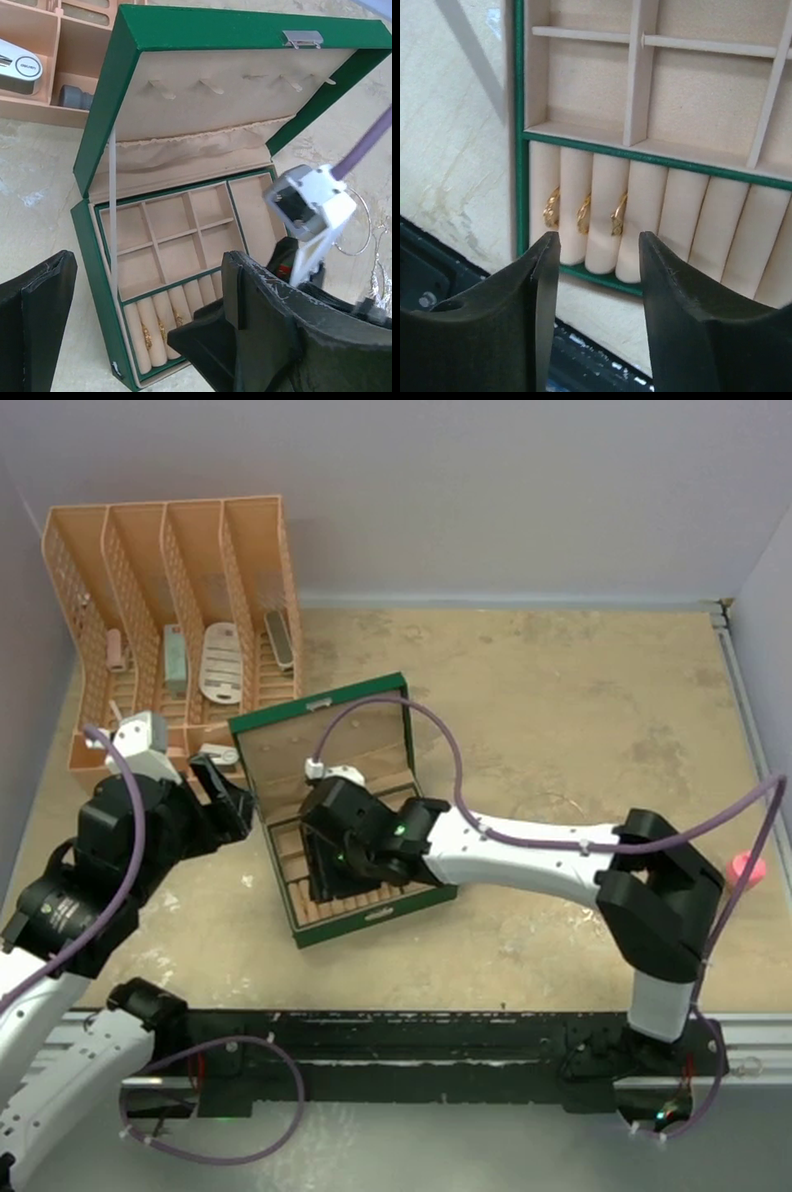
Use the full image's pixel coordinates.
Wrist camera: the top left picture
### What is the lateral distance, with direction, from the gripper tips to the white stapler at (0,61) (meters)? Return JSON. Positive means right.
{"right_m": -0.14}

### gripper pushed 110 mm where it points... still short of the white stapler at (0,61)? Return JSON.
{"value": true}

